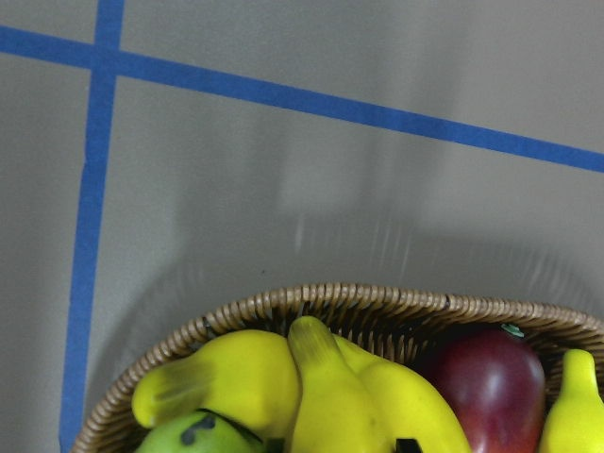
whats closer to the camera pixel (215, 340) or pixel (536, 406) Pixel (215, 340).
So which is further, pixel (95, 431) or pixel (301, 238)? Pixel (301, 238).
closest to cam between pixel (266, 186) and pixel (234, 343)? Pixel (234, 343).
How far from the camera would you say pixel (586, 205) is? Answer in mm. 244 mm.
